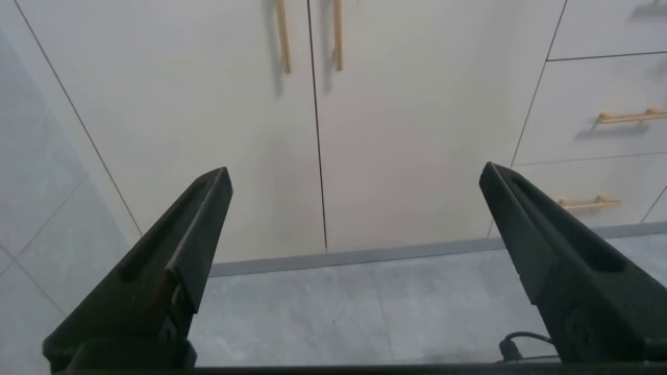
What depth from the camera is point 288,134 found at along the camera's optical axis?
63.7cm

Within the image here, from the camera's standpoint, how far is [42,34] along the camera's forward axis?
48.0 cm

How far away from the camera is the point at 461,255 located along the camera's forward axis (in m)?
0.97

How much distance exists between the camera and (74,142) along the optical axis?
1.918ft

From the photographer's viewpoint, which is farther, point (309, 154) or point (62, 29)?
point (309, 154)

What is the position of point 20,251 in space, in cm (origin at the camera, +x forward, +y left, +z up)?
(47.0, 43.9, -8.6)

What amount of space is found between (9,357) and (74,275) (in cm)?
14.5

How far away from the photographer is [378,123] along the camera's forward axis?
64.3 centimetres

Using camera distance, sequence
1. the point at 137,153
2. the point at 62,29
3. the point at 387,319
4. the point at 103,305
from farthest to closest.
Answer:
the point at 387,319, the point at 137,153, the point at 62,29, the point at 103,305

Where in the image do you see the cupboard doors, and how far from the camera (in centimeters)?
(312, 115), 61.7 centimeters

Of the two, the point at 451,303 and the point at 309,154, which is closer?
the point at 309,154

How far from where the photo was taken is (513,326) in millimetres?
823

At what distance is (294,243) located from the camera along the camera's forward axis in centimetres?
82.9

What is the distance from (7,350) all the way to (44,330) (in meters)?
0.06

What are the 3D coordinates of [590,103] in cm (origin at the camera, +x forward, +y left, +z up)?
(67.0, -52.1, 17.5)

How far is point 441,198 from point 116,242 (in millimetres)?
714

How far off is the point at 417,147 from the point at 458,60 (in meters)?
0.18

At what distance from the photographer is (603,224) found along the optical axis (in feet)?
3.07
